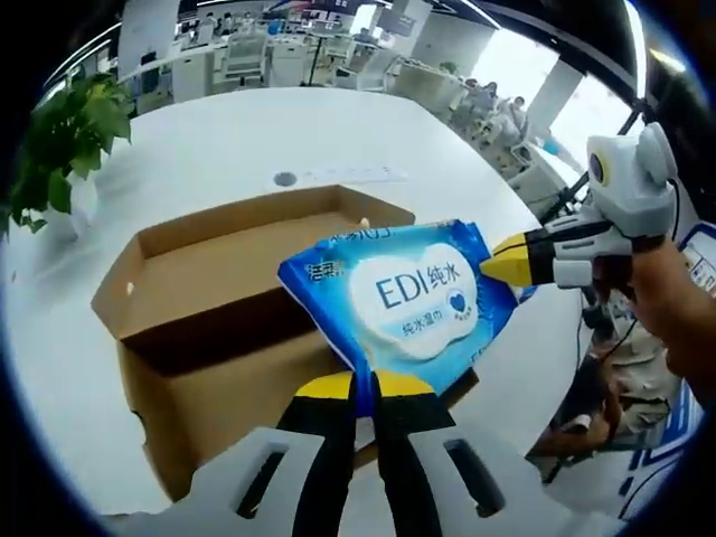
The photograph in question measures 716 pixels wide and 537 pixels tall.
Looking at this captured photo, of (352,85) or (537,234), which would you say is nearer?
(537,234)

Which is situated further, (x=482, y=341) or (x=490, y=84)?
(x=490, y=84)

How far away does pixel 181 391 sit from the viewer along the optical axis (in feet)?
0.553

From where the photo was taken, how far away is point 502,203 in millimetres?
571

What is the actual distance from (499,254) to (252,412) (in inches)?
10.92

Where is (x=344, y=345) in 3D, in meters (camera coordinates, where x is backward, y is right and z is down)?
(-0.110, -0.011, 0.038)

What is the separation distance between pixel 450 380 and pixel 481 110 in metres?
4.255

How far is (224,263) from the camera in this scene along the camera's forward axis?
227 mm

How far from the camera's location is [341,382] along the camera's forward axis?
0.094 metres

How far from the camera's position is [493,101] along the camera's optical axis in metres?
2.931

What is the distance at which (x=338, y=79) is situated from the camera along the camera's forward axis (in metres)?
1.868

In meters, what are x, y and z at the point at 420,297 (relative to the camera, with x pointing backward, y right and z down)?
(-0.143, 0.033, 0.019)

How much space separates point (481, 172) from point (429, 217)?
38.4 cm

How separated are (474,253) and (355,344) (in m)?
0.134

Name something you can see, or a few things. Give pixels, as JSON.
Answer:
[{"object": "open cardboard shoe box", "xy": [223, 302]}]

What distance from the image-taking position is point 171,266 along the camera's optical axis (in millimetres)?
206

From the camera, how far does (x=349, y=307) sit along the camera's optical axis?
12.3 centimetres
